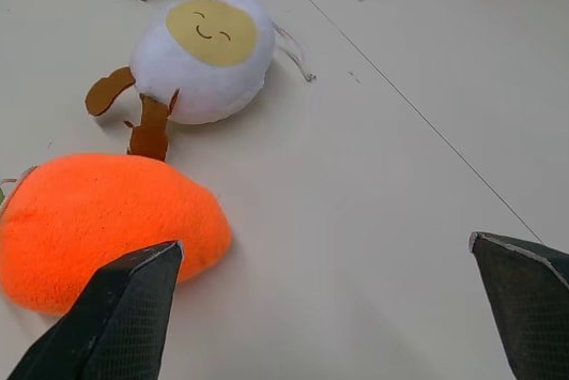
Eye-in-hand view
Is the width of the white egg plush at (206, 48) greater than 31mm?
yep
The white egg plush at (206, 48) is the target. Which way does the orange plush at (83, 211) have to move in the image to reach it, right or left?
right
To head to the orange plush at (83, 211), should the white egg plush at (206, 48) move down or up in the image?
down
